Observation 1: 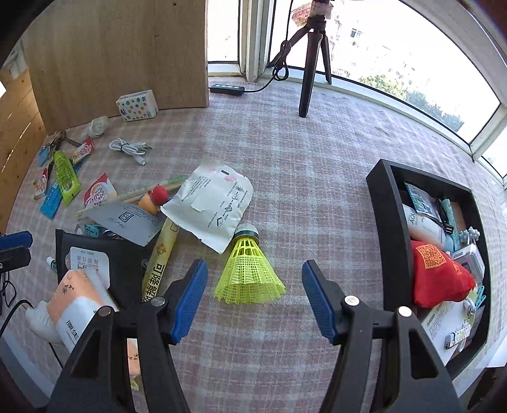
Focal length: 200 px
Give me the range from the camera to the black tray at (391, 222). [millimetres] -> Approximately 193 millimetres.
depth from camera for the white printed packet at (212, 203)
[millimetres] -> Roughly 190 millimetres.
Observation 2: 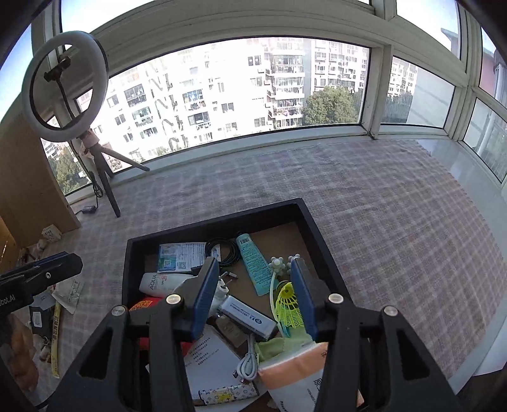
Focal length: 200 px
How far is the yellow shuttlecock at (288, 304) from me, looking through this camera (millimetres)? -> The camera is 194 millimetres from the yellow shuttlecock at (288, 304).
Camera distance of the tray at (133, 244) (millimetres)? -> Maybe 293 millimetres.
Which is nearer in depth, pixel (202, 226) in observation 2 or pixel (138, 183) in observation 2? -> Pixel (202, 226) in observation 2 is closer.
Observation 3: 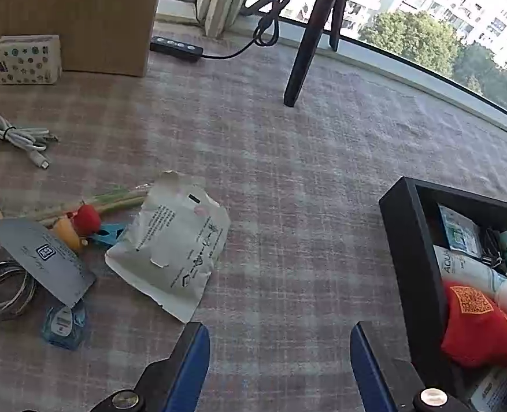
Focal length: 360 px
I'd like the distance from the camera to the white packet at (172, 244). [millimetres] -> That's 244 millimetres.
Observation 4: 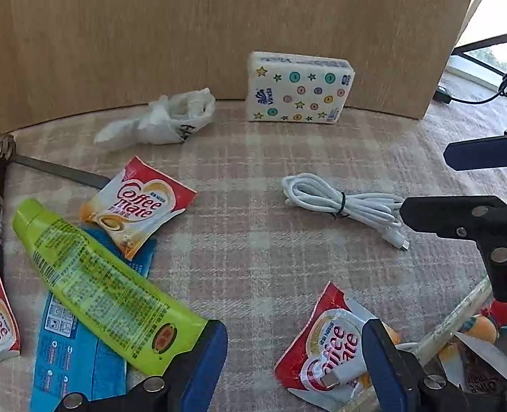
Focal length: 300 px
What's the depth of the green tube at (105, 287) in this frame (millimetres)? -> About 141 millimetres from the camera.
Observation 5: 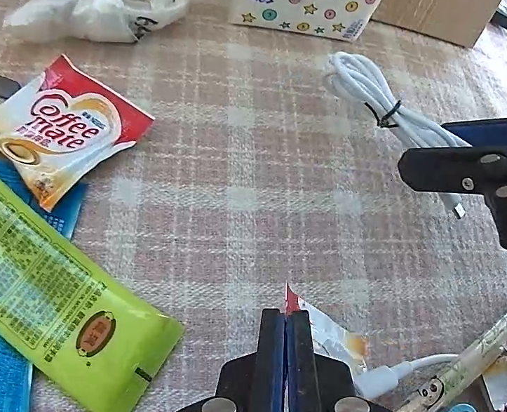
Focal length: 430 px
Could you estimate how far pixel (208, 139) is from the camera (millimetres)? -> About 182 millimetres from the camera.
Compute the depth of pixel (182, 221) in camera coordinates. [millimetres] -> 165 millimetres or so.
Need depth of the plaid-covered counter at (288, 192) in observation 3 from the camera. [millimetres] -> The camera is 332 millimetres from the plaid-covered counter at (288, 192) in observation 3.
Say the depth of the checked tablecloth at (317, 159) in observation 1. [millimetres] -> I'd estimate 263 millimetres.
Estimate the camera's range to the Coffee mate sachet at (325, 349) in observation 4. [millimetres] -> The camera is 134 millimetres from the Coffee mate sachet at (325, 349) in observation 4.
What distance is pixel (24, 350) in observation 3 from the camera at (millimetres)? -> The depth is 196 millimetres.
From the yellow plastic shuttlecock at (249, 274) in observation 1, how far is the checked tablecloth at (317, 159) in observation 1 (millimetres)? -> Around 192 millimetres, point to point.
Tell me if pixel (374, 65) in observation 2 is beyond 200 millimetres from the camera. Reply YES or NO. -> YES
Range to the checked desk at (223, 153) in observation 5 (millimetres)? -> The checked desk at (223, 153) in observation 5 sits about 180 millimetres away.
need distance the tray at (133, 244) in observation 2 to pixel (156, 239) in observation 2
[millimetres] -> I get 46 millimetres.
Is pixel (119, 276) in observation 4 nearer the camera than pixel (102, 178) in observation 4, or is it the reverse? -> Pixel (119, 276) in observation 4 is in front.
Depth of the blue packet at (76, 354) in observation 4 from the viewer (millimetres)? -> The blue packet at (76, 354) in observation 4 sits about 127 millimetres away.
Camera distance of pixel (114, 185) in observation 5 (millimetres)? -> It's about 164 millimetres away.
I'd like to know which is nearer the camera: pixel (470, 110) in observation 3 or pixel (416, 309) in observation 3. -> Looks like pixel (416, 309) in observation 3.
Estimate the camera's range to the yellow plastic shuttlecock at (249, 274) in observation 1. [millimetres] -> Around 151 millimetres.
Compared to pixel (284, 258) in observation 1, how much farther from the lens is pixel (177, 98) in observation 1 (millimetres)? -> by 84 millimetres
